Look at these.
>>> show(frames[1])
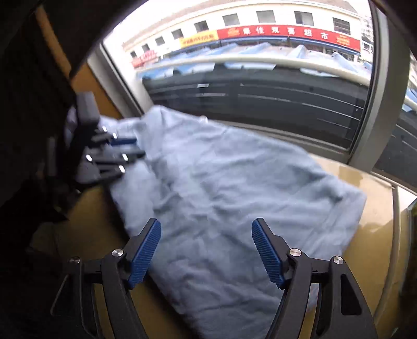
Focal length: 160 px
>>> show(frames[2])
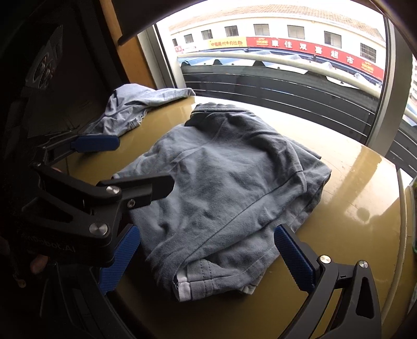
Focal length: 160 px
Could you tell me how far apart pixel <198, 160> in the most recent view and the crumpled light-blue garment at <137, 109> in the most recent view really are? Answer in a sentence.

Measured point to point, pixel <198, 160> in the most recent view and the crumpled light-blue garment at <137, 109> in the most recent view are 29.9 cm apart.

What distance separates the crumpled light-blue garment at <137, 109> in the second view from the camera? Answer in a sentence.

The crumpled light-blue garment at <137, 109> in the second view is at a depth of 36.5 cm.

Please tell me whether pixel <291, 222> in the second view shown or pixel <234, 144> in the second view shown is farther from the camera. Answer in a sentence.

Of the pair pixel <291, 222> in the second view shown and pixel <234, 144> in the second view shown, the one farther out is pixel <234, 144> in the second view shown.

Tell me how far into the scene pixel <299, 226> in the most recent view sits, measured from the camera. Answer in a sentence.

In camera coordinates, pixel <299, 226> in the most recent view has a depth of 13.3 cm.

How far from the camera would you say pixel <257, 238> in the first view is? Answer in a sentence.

The scene depth at pixel <257, 238> in the first view is 10.1 cm.

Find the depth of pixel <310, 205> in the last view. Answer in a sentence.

The distance between the camera and pixel <310, 205> in the last view comes out to 13.0 cm.

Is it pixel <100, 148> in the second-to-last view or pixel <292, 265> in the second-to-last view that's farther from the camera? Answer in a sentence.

As for pixel <100, 148> in the second-to-last view and pixel <292, 265> in the second-to-last view, the farther away is pixel <100, 148> in the second-to-last view.

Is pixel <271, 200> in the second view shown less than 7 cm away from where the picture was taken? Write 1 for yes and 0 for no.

0

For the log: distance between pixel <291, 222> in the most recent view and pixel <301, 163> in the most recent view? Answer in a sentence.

Measured point to point, pixel <291, 222> in the most recent view and pixel <301, 163> in the most recent view are 6.5 cm apart.

